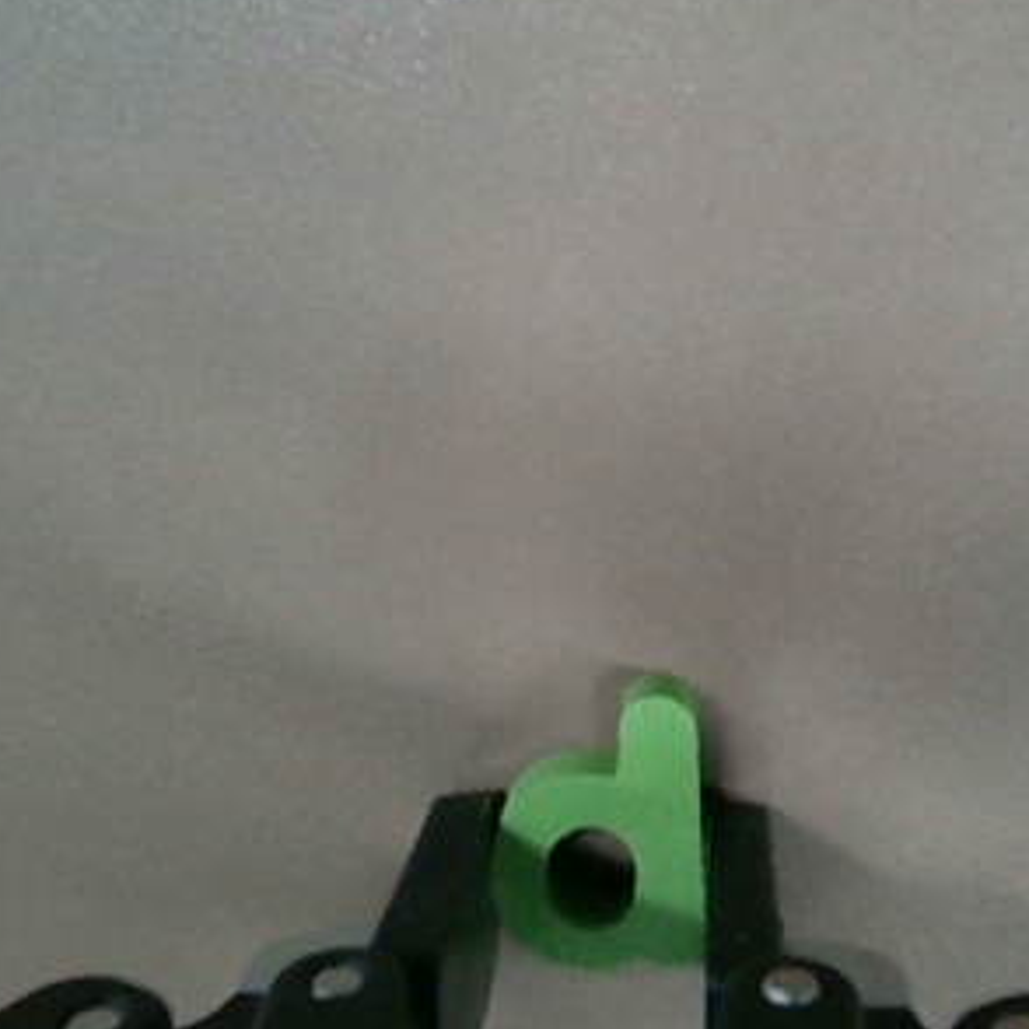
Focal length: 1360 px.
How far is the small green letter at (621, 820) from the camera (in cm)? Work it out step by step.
Actual span ≈ 2.2 cm
Edges: (502, 820), (701, 820)
Span in pixels = 701 - 502 = 199 px
Distance = focal length × actual span / span in pixels = 1360 × 2.2 / 199 = 15.0 cm
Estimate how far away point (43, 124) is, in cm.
14.5
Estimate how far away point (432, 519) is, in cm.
15.0
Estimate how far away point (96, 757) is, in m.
0.157
